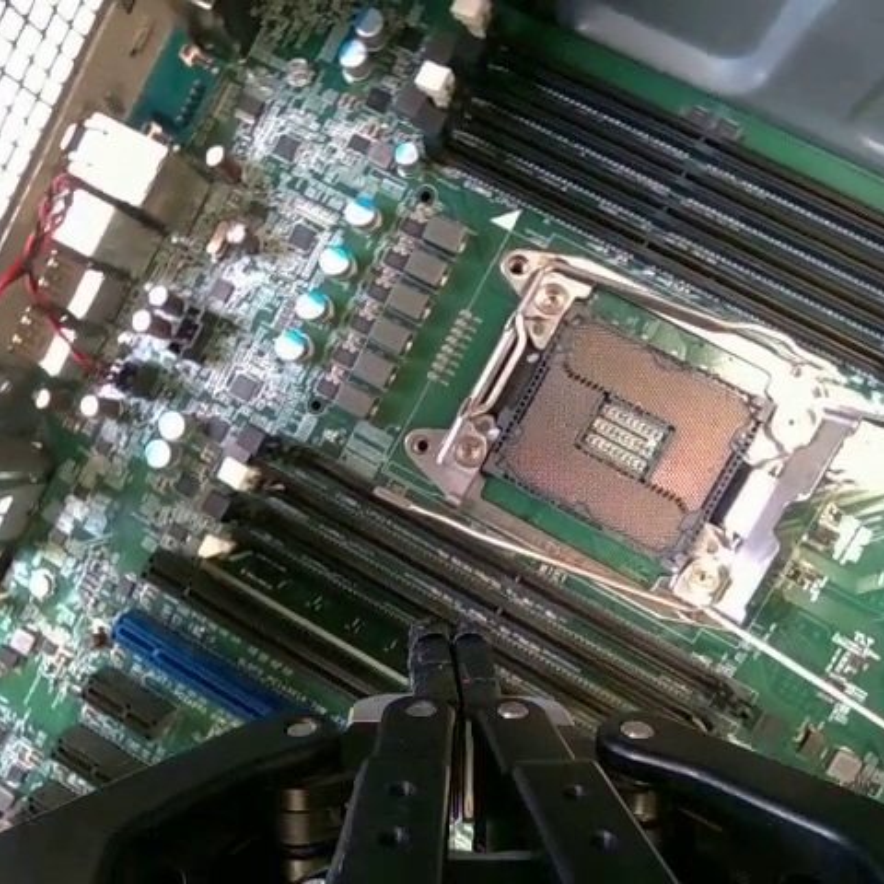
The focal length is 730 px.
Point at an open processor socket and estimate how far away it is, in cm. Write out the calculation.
Pixel: (619, 431)
Opposite edges: (483, 372), (804, 498)
Span in the image = sqrt((804 - 483)**2 + (498 - 372)**2) = 345 px
Actual span ~ 8.6 cm
Depth = focal length * actual span / span in the image = 730 * 8.6 / 345 = 18.2 cm
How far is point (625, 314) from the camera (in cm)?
19.5
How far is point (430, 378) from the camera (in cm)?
20.3
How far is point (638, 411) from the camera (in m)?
0.193
